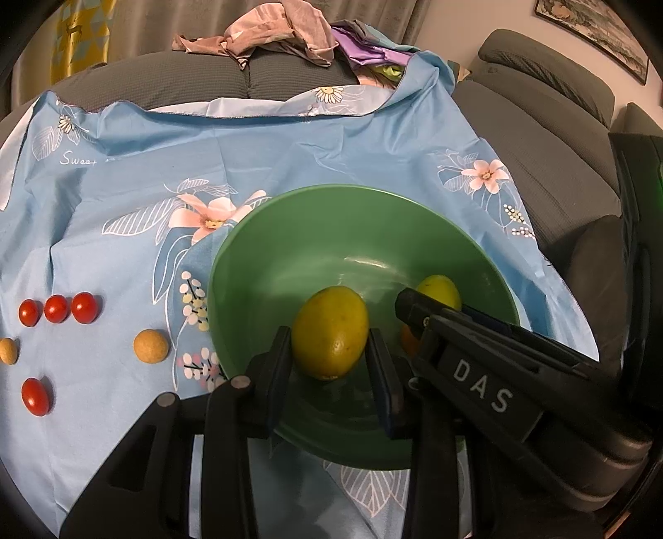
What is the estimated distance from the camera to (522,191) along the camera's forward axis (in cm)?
46.4

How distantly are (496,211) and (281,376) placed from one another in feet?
1.708

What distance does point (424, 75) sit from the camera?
1.497 ft

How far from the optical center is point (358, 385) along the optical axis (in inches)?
6.44

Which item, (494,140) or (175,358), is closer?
(175,358)

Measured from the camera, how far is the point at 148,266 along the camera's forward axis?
19.2 centimetres

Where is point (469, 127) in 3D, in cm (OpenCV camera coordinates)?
(36.0, -37.5, 51.6)

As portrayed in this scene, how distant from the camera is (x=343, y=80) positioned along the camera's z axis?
490mm

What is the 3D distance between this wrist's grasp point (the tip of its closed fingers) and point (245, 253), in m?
0.079

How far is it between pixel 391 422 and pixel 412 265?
0.637 feet

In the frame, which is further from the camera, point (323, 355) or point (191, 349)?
point (191, 349)

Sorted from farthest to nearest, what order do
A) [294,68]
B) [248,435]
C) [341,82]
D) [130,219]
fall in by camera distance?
[341,82], [294,68], [130,219], [248,435]

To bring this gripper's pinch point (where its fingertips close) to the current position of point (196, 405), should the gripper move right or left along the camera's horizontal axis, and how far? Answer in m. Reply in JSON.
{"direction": "left", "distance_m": 0.044}

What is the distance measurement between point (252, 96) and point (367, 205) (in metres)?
0.425

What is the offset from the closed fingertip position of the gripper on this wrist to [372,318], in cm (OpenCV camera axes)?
(3.5, 0.6, 8.5)

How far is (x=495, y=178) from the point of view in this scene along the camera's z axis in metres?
0.449

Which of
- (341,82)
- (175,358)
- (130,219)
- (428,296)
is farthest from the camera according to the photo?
(341,82)

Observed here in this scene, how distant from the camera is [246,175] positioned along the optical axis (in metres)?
0.323

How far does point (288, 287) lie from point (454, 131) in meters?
0.603

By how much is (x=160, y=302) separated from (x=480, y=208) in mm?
540

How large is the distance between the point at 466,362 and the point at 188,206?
0.861ft

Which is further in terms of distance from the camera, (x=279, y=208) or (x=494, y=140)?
(x=494, y=140)

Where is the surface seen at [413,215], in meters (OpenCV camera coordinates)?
(0.075, -0.051, 0.222)

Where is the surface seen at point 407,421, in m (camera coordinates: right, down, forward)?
(0.023, 0.045, 0.064)

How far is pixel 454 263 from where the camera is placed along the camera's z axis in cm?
21.1

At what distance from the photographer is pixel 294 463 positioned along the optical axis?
0.365 ft

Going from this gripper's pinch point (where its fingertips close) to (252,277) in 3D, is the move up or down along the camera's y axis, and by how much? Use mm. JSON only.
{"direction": "up", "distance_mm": 30}
